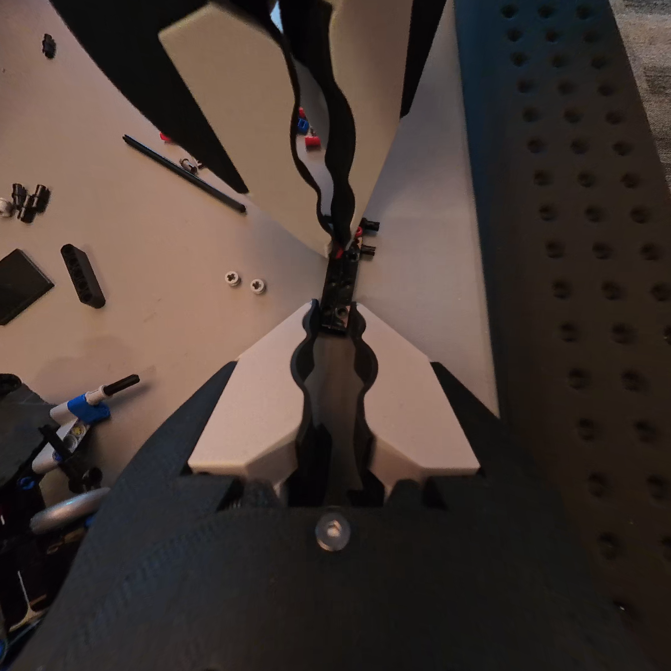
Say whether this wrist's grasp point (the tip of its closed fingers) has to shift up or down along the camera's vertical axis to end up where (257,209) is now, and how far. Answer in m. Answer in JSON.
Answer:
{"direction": "up", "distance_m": 0.061}

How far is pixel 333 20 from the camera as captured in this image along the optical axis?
6.9 cm

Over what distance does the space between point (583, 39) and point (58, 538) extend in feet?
1.228

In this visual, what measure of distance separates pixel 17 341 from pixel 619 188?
13.09 inches

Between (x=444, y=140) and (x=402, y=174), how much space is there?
0.039 meters

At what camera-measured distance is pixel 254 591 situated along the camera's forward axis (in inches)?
1.67

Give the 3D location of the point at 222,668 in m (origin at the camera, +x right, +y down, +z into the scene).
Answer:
(-0.015, 0.043, 0.036)

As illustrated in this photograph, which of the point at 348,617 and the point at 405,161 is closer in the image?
the point at 348,617

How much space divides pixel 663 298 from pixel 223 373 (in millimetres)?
203

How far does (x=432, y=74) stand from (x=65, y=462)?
11.93 inches

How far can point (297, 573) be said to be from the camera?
0.145 ft

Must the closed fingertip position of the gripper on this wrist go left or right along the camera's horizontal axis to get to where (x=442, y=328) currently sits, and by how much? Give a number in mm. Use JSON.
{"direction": "right", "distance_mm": 58}

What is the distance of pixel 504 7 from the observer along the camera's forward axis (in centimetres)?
18.7

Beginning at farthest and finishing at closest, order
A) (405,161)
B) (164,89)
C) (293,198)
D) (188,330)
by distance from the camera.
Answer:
(405,161)
(188,330)
(293,198)
(164,89)

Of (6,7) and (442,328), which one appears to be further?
(6,7)

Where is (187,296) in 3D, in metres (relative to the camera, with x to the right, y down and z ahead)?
(-0.083, -0.022, 0.157)

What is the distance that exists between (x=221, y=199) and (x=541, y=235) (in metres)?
0.179

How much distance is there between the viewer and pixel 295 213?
10.9cm

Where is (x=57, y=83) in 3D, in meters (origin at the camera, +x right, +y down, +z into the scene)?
(-0.192, -0.174, 0.194)

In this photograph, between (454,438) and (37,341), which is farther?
(37,341)

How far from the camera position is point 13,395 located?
117 mm

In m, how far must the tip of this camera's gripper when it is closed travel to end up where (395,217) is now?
0.069

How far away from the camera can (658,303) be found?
135 millimetres

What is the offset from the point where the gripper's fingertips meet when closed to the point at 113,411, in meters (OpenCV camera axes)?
(-0.112, 0.054, -0.010)

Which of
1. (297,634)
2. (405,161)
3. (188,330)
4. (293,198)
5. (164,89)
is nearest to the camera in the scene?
(297,634)

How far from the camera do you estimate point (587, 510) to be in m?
0.115

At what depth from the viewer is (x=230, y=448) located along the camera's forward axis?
67mm
